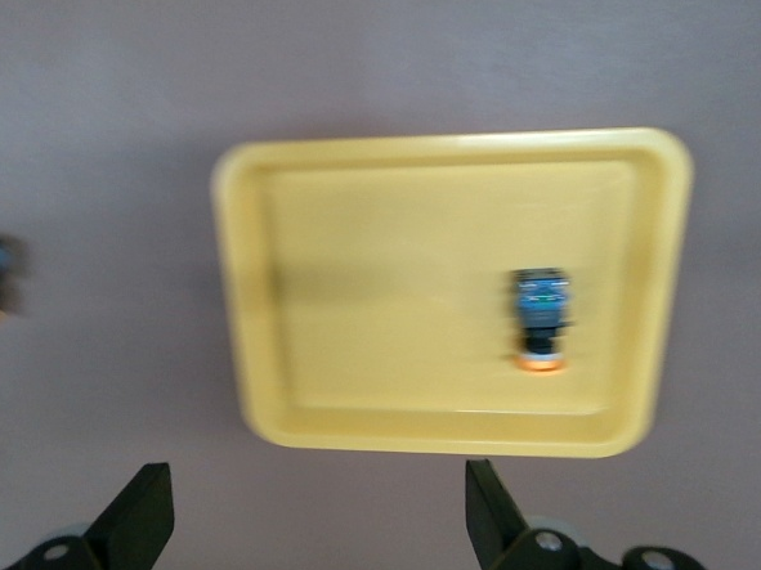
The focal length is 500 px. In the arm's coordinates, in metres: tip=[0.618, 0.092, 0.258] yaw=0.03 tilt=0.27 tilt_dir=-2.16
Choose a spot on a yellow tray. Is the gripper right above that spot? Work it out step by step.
Yellow tray: pixel (372, 252)
Going straight down, the gripper lands at: (384, 258)
Offset right in the picture: about -0.010 m
Offset up in the picture: about 0.004 m
Picture right, in the arm's axes = (cos(yaw), sin(yaw)) = (cos(0.03), sin(0.03)) = (1.000, 0.030)
Picture up, in the arm's axes = (-sin(yaw), cos(yaw)) = (-0.030, 1.000)
Move = offset right * picture right + offset up * picture up = -0.010 * (1.000, 0.030) + 0.004 * (-0.030, 1.000) = (-0.010, 0.004) m
Goal = tip + move = (0.618, 0.092) + (-0.010, 0.004) = (0.608, 0.096) m
Length of the move = sqrt((-0.010)^2 + 0.004^2) = 0.011 m
Lined up (within 0.02 m)? 0.011 < 0.02, so yes
